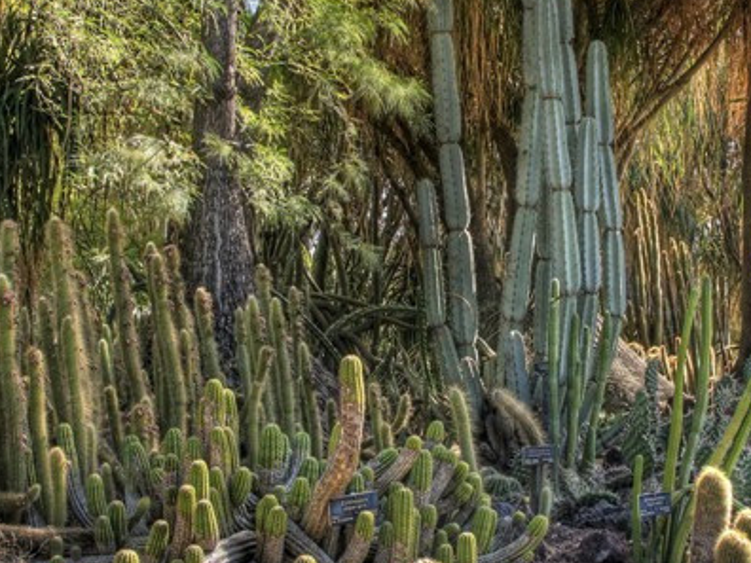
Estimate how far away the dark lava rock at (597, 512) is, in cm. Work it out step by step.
Opposite edges: (559, 510), (629, 514)
Actual size ≈ 25.7 cm
Apparent size = sqrt((629 - 559)^2 + (514 - 510)^2) = 70 px
Focal length ≈ 1440 px
Depth = focal length * actual size / apparent size = 1440 * 25.7 / 70 = 528.7 cm
